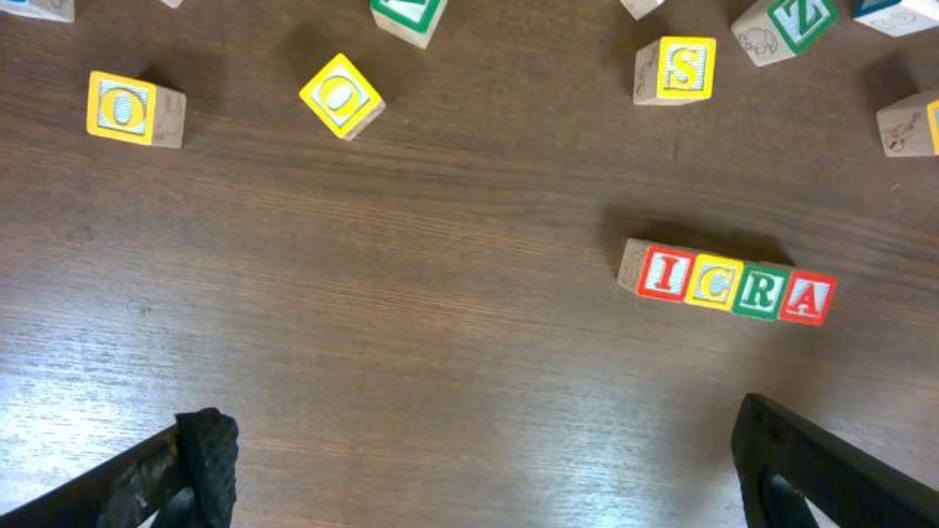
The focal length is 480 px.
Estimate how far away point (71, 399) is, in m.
0.288
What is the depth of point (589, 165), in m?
0.286
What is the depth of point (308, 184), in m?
0.274
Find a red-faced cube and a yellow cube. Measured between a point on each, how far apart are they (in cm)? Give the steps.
Red-faced cube: pixel (807, 302), depth ≈ 28.4 cm
Yellow cube: pixel (719, 272), depth ≈ 27.5 cm
Offset across the image ≈ 6.1 cm
Depth offset = 28.4 - 27.5 = 0.9 cm
Distance = sqrt(offset across the image^2 + depth offset^2) = sqrt(6.1^2 + 0.9^2) = 6.2 cm
